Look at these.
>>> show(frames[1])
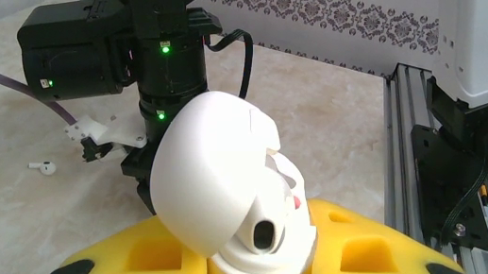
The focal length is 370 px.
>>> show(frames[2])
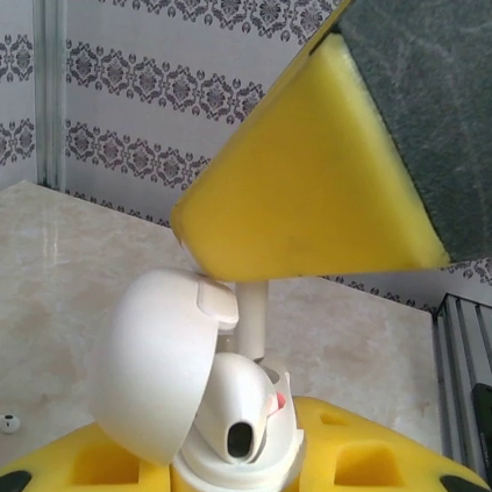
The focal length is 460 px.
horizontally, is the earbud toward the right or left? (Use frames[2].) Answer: left
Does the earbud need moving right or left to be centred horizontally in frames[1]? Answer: right
